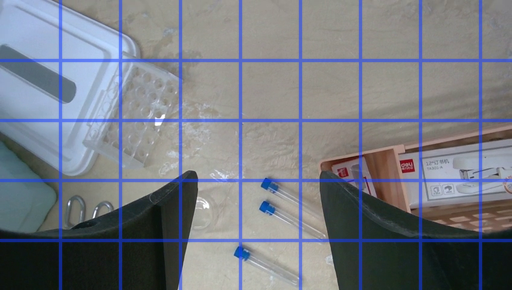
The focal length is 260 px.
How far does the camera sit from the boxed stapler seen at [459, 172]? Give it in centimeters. 24.0 centimeters.
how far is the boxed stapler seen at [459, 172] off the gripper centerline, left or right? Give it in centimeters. Right by 18.6 centimeters.
